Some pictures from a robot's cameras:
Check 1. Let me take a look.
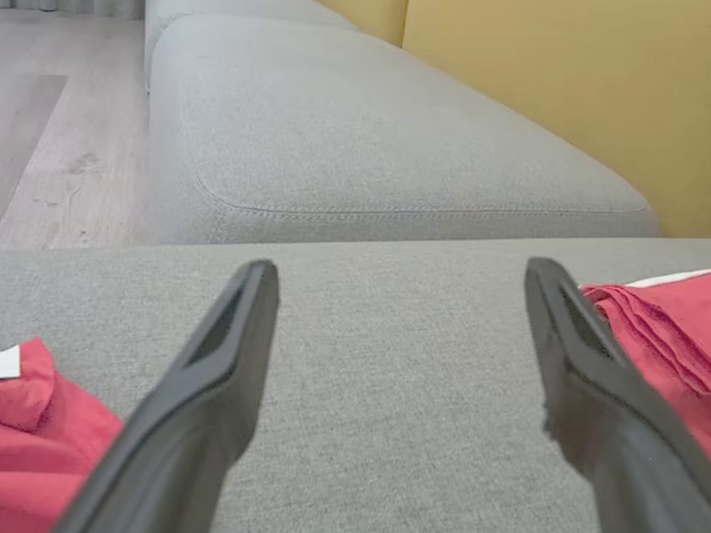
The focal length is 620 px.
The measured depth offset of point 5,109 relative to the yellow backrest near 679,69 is 99.4 centimetres.
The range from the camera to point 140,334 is 30.1 centimetres.
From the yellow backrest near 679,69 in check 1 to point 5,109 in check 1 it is 170.1 centimetres.
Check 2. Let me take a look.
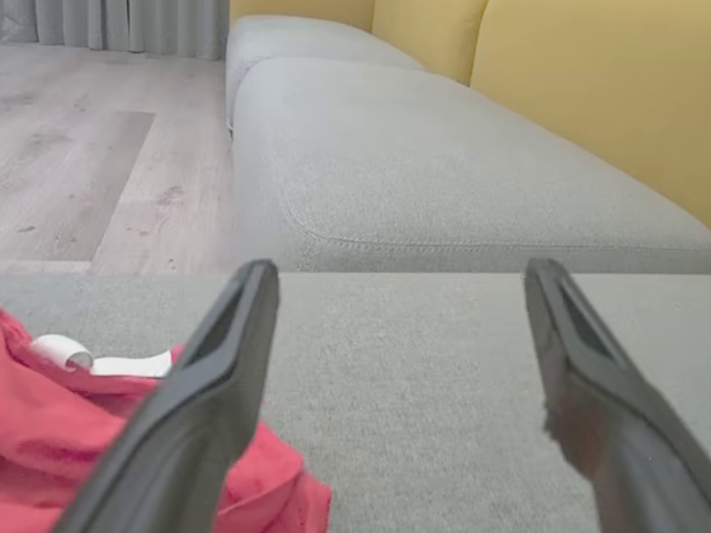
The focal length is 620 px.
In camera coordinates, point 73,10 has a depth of 329.4 centimetres.
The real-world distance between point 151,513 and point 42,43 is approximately 382.1 centimetres.
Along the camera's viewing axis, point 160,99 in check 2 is 246.4 centimetres out.
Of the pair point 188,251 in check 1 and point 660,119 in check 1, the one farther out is point 660,119 in check 1.
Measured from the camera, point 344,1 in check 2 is 265.8 centimetres away.
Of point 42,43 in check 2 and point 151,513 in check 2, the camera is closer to point 151,513 in check 2.
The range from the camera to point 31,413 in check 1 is 22.6 centimetres.
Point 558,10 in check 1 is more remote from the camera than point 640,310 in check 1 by 67.7 centimetres.
